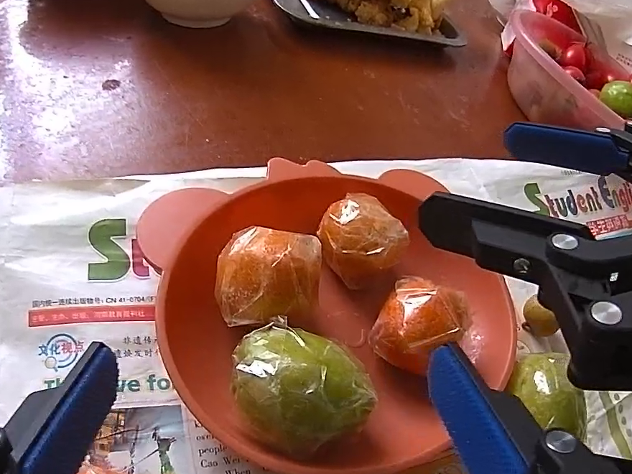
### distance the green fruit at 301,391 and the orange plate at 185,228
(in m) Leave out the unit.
0.082

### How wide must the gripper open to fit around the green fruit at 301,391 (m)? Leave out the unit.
0.041

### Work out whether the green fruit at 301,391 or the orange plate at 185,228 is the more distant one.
orange plate

